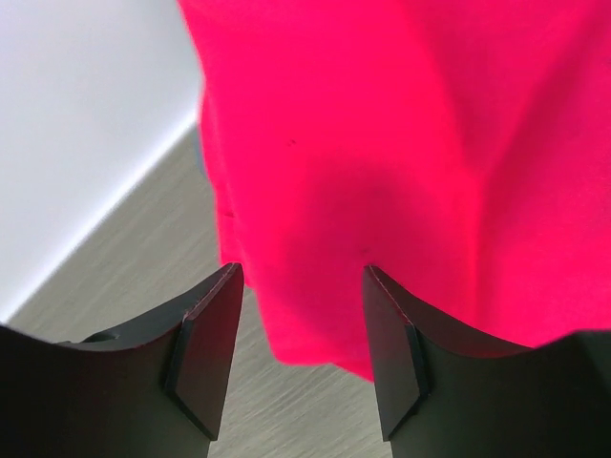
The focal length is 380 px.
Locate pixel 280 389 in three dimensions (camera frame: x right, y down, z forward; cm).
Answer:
(-2.5, 15.1, 34.8)

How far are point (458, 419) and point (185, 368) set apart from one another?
56mm

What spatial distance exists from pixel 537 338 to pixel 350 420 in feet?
0.626

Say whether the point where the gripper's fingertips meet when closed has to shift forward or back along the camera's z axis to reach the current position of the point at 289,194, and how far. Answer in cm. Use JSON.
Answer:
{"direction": "forward", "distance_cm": 5.0}

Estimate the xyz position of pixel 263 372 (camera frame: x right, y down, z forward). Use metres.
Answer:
(-0.042, 0.138, 0.358)

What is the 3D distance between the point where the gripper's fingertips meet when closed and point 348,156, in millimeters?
70

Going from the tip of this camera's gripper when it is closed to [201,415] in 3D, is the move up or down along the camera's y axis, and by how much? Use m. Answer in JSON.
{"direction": "down", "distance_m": 0.030}

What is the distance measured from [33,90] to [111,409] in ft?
1.162

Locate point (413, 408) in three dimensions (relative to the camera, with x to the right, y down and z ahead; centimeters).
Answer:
(2.2, 3.8, 7.8)

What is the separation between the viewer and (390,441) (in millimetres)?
98

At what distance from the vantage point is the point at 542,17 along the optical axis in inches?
6.02

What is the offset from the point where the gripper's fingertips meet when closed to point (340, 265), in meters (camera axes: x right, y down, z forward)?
(0.021, 0.002, 0.054)

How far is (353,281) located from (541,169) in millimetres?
105

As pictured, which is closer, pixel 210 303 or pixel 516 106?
pixel 210 303

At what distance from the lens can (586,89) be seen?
0.155 m

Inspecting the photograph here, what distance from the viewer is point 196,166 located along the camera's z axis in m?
0.422

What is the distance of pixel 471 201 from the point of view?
185 mm

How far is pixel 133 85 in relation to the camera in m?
0.357

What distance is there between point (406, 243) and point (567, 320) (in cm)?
8.3

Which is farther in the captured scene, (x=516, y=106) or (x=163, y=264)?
(x=163, y=264)

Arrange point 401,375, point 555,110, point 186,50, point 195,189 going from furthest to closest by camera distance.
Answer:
point 195,189
point 186,50
point 555,110
point 401,375

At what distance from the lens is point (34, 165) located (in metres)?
0.368

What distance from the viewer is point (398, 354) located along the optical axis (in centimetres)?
9.0

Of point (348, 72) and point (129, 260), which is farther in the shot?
point (129, 260)

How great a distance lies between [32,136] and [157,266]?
175mm

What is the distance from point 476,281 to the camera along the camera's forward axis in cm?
19.1

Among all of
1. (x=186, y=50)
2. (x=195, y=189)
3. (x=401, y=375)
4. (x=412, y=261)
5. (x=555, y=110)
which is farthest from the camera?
(x=195, y=189)
